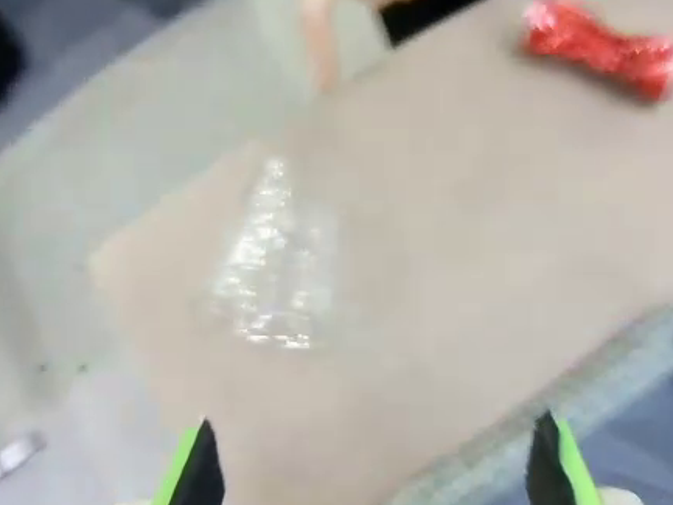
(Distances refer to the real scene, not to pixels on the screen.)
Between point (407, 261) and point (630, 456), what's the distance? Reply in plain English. Just about 20.3 centimetres.
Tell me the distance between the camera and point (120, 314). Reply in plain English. Its depth is about 41.1 centimetres.
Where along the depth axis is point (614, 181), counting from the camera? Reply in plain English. 38.4 centimetres.
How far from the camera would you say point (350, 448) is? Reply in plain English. Its depth is about 35.7 centimetres.
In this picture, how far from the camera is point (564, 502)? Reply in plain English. That's 10.1 centimetres.
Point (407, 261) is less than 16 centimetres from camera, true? Nope.
